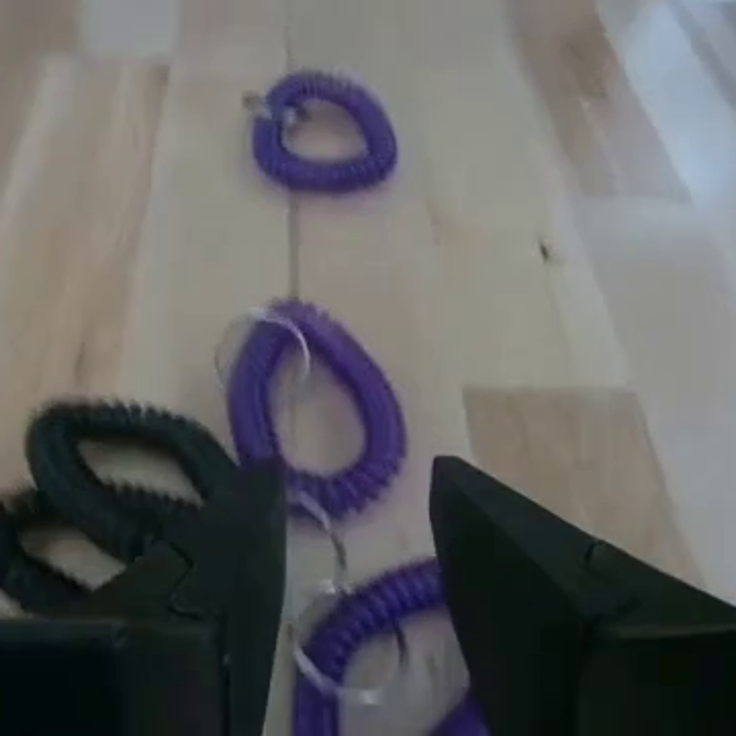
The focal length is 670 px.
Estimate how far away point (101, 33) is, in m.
0.253
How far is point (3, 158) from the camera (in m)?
0.210
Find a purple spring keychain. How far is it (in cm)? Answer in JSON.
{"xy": [346, 174], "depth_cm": 20.4}
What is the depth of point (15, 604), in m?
0.131
